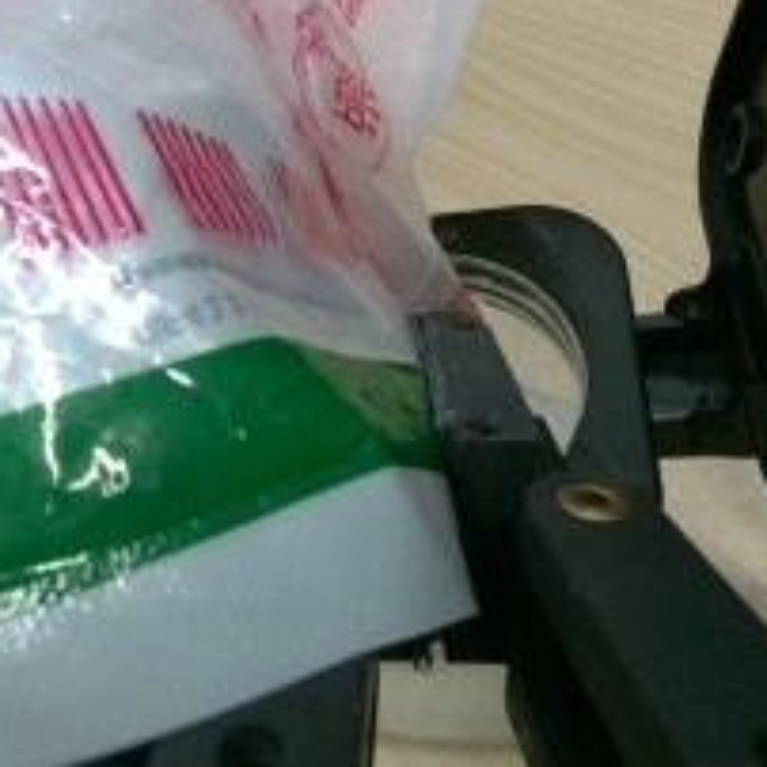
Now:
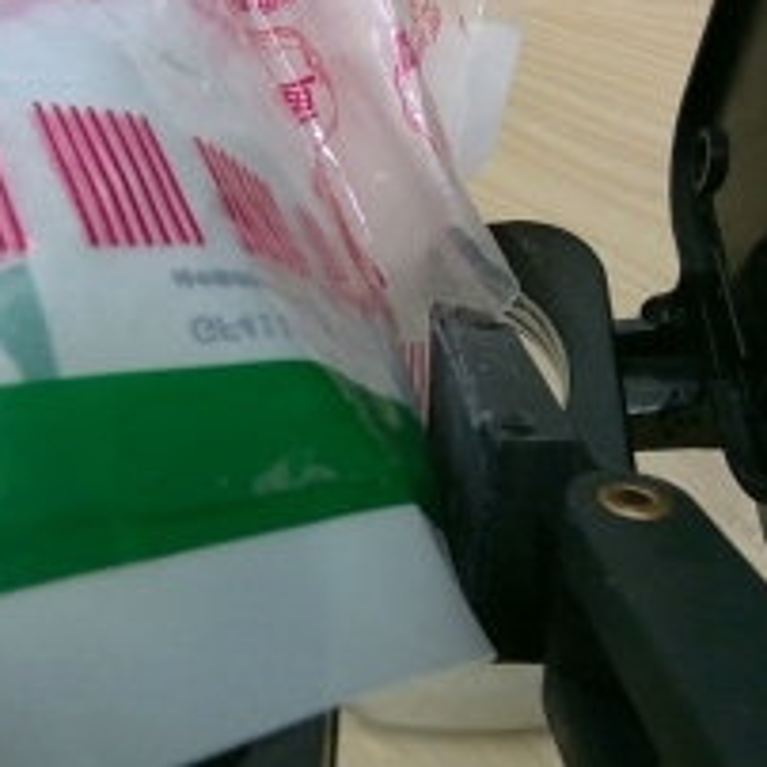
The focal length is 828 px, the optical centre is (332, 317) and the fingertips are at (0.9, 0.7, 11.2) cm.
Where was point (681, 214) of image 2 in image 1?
[711, 199]
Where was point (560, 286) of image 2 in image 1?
[575, 278]
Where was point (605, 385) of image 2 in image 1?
[626, 387]
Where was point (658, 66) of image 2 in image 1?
[678, 34]
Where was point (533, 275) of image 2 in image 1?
[547, 265]
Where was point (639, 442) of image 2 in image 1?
[663, 449]
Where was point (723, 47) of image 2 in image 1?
[763, 13]
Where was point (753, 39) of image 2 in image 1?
out of view
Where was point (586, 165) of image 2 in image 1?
[599, 139]
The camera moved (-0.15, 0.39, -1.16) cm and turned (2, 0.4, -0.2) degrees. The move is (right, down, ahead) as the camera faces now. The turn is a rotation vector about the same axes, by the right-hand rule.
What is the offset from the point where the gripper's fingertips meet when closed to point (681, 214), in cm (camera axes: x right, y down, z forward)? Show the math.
In image 1: (711, 199)
Lens distortion: small
Corrected for the turn = (711, 199) rotated by (-2, -0.4, 0.2) degrees = (703, 230)
Shift in x = 703 − 681 = 22 px
Pixels from centre = 703 − 332 = 371 px
Depth = (focal length × move right − pixels from centre × move ahead) / shift = (828 × (-0.15) − 371 × (-1.16)) / 22 = (-124.2 − (-430.36)) / 22 = 306.16 / 22 = 13.9 cm
Right of the camera = (x − centre x) × depth / focal length = (681 − 332) × 13.9 / 828 = 5.9 cm
Down from the camera = (y − centre y) × depth / focal length = (214 − 317) × 13.9 / 828 = -1.7 cm
Offset = (right, down, depth) − fingertips = (5.9, -1.7, 13.9) − (0.9, 0.7, 11.2) = (5.0, -2.4, 2.7) cm
Between the fingers? no
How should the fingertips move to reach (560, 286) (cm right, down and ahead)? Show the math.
In image 1: (575, 278)
Lens distortion: small
Corrected for the turn = (575, 278) rotated by (-2, -0.4, 0.2) degrees = (569, 308)
Shift in y = 308 − 286 = 22 px
Pixels from centre = 308 − 317 = -9 px
Depth = (focal length × move down − pixels from centre × move ahead) / shift = (828 × 0.39 − (-9) × (-1.16)) / 22 = (322.92 − 10.44) / 22 = 312.48 / 22 = 14.2 cm
Right of the camera = (x − centre x) × depth / focal length = (560 − 332) × 14.2 / 828 = 3.9 cm
Down from the camera = (y − centre y) × depth / focal length = (286 − 317) × 14.2 / 828 = -0.5 cm
Offset = (right, down, depth) − fingertips = (3.9, -0.5, 14.2) − (0.9, 0.7, 11.2) = (3.0, -1.2, 3.0) cm
Between the fingers? no
